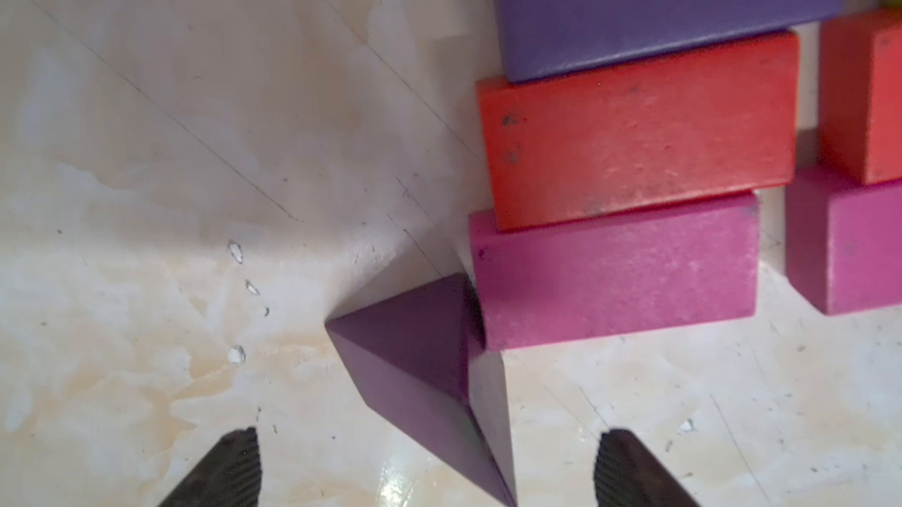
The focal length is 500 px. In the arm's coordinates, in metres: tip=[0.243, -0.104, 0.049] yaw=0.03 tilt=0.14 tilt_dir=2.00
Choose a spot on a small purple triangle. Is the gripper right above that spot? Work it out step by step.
Small purple triangle: at (422, 367)
Going straight down, the gripper lands at: (421, 414)
Offset right in the picture ≈ 0.000 m
Offset up in the picture ≈ 0.009 m
Picture right, in the arm's axes = (cos(yaw), sin(yaw)) = (cos(0.03), sin(0.03)) = (1.000, 0.030)
Picture up, in the arm's axes = (-sin(yaw), cos(yaw)) = (-0.030, 1.000)
Move = offset right × picture right + offset up × picture up = 0.000 × (1.000, 0.030) + 0.009 × (-0.030, 1.000) = (0.000, 0.009) m
Goal = tip + move = (0.243, -0.104) + (0.000, 0.009) = (0.243, -0.095) m
Length of the move = √(0.000² + 0.009²) = 0.009 m
Lined up (within 0.02 m)? 0.009 < 0.02, so yes
